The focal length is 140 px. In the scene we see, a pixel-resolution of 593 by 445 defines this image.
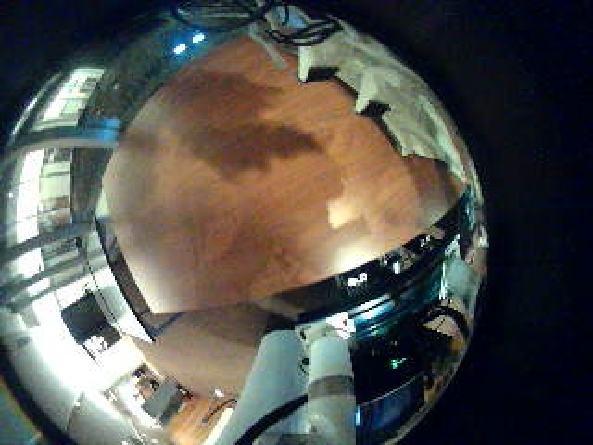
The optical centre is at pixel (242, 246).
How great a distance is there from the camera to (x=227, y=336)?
143.1 centimetres

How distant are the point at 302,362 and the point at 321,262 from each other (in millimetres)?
332

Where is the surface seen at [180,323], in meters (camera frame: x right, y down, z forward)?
(-0.857, 1.087, 1.711)

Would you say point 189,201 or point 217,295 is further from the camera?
point 217,295

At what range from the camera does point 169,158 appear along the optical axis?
25.0cm

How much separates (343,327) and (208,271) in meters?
0.336

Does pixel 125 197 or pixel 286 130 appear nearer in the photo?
pixel 286 130

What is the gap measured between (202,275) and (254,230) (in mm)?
153

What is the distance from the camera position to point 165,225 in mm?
297

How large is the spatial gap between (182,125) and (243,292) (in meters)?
0.374

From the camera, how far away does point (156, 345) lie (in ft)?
8.108

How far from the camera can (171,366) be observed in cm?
259.8

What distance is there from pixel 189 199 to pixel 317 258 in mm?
253

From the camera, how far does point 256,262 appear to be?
23.8 cm

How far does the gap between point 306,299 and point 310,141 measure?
1.103 metres

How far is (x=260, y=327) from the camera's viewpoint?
1225mm

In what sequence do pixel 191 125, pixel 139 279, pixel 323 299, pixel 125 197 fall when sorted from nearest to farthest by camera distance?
pixel 191 125 < pixel 125 197 < pixel 139 279 < pixel 323 299

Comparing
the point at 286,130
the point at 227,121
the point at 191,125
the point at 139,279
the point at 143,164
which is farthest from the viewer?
the point at 139,279

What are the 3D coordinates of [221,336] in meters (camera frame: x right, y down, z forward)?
(-0.236, 1.068, 1.463)

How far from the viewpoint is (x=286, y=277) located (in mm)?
226

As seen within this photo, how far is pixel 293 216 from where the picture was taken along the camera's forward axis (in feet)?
0.647

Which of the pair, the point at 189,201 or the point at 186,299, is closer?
the point at 189,201

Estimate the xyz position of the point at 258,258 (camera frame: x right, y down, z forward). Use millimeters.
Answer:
(29, 20, 235)
